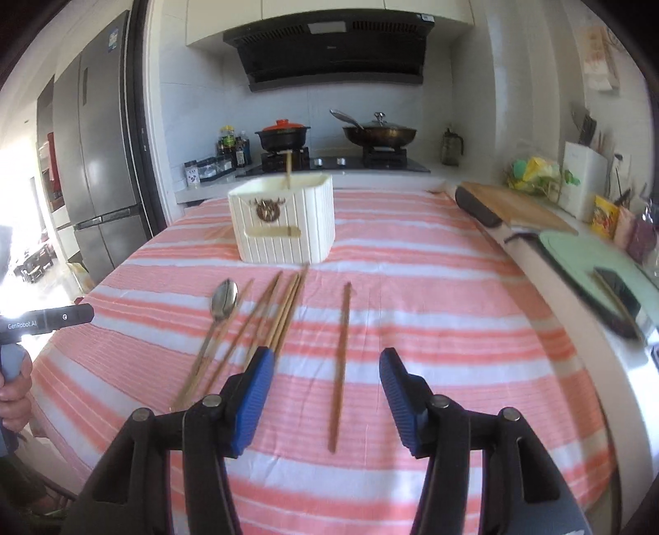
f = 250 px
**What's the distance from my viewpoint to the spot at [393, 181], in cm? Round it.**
around 76 centimeters

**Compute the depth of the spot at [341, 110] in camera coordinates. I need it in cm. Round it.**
around 110 centimeters

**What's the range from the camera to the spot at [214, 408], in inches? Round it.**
around 3 inches

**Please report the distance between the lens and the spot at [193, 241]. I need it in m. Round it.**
around 0.52 meters

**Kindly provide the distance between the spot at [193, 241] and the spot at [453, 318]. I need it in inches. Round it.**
around 21 inches

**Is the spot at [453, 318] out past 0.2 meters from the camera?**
yes

